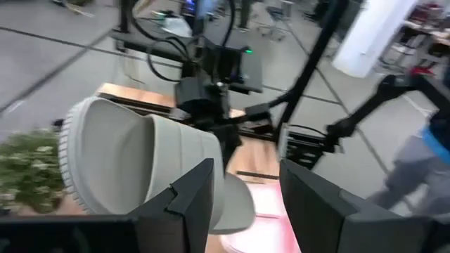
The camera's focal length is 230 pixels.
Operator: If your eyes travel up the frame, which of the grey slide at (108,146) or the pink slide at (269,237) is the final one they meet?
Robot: the grey slide
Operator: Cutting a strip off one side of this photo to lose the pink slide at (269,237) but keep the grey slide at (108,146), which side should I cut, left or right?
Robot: right
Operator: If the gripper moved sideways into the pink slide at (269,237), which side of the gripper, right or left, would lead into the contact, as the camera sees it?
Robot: right
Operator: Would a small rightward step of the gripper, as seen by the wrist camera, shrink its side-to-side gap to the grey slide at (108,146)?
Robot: no
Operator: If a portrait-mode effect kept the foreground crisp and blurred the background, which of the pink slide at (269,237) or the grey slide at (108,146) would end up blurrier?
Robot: the pink slide
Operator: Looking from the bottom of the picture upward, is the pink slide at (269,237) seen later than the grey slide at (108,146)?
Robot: no
